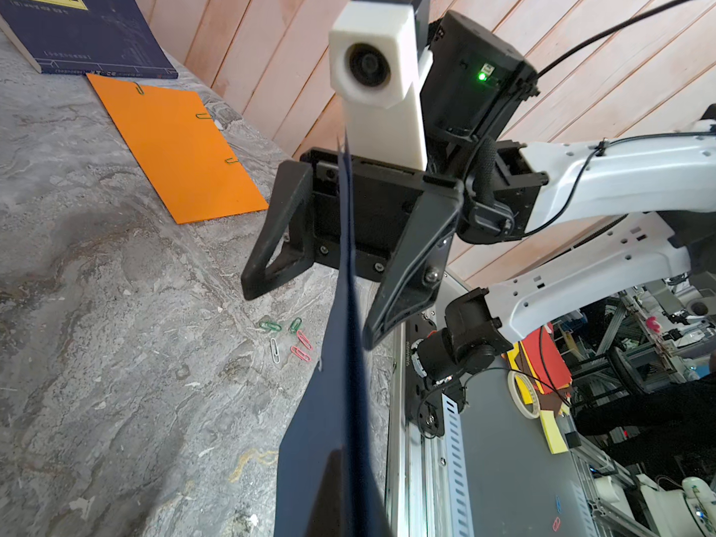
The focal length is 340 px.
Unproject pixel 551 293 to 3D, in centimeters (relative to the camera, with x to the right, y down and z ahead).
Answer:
(23.3, 2.9, 41.8)

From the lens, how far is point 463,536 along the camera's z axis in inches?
16.06

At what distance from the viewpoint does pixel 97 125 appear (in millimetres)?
365

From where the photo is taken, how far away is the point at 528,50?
0.54 m

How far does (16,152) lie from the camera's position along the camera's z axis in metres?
0.29

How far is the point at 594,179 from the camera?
11.43 inches

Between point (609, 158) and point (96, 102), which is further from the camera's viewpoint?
point (96, 102)

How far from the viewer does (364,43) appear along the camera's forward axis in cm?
14.1

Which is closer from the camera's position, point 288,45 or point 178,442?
point 178,442

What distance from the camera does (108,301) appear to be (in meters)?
0.28

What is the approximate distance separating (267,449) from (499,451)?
411 mm

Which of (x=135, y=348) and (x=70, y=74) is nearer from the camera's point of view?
(x=135, y=348)

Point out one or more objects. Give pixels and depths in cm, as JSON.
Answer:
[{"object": "orange document", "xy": [179, 148], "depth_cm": 42.8}]

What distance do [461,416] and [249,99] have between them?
0.62 metres

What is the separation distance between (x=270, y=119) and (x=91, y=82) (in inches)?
11.29

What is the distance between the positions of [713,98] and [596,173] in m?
0.47

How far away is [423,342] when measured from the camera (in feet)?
1.68

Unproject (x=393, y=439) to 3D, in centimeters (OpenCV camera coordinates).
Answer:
(4.3, 19.9, 42.0)
